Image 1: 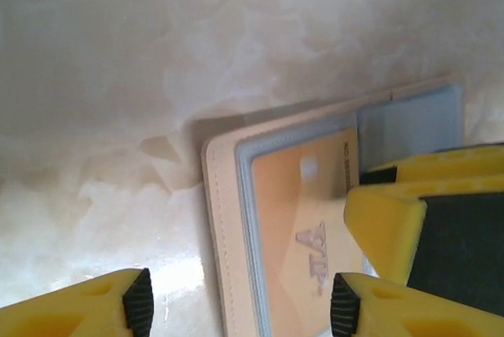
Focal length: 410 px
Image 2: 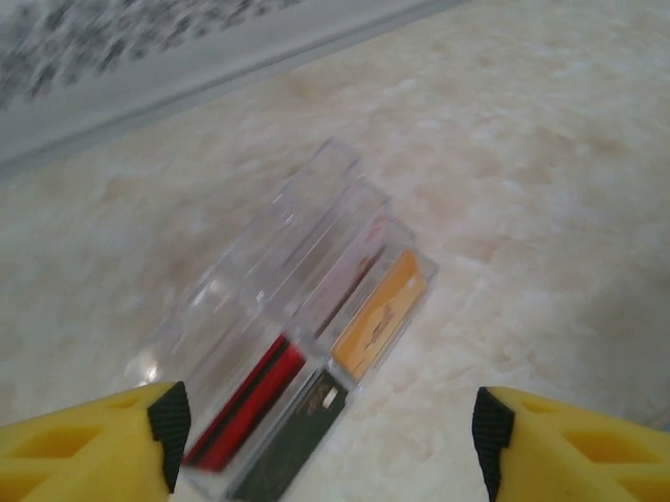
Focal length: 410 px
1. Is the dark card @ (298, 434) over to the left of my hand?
Yes
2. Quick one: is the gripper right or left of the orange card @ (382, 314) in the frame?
Left
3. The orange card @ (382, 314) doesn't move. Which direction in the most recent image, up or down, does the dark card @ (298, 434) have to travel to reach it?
Up
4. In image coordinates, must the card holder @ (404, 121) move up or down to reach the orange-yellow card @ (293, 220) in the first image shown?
Down
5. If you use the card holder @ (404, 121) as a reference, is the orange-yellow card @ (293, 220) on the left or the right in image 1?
Left
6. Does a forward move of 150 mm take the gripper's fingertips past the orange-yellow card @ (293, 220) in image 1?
Yes
